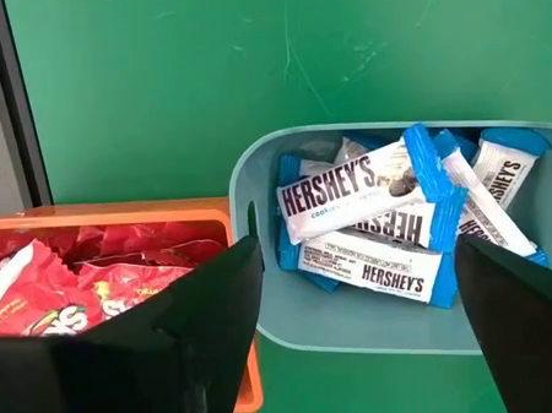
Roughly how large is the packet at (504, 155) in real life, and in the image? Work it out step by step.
Real size ≈ 3.2 cm
Edges: (483, 185), (525, 128)
Apparent size = √((525 − 483)² + (185 − 128)²) = 71 px
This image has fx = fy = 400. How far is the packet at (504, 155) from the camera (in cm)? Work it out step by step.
Depth = focal length × real size / apparent size = 400 × 3.2 / 71 = 18.0 cm
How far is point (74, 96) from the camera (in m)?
0.220
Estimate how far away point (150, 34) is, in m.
0.208
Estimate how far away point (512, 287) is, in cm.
8.1
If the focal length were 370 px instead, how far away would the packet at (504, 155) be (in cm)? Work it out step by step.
Depth = focal length × real size / apparent size = 370 × 3.2 / 71 = 16.7 cm
